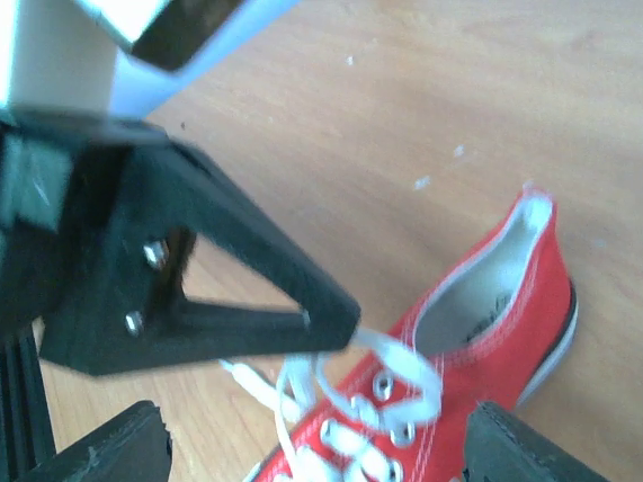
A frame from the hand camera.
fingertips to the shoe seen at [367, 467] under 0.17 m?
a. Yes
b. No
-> a
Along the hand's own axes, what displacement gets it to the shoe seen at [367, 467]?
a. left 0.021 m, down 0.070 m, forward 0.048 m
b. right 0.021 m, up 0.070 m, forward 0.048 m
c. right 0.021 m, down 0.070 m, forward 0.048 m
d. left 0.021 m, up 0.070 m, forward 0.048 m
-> c
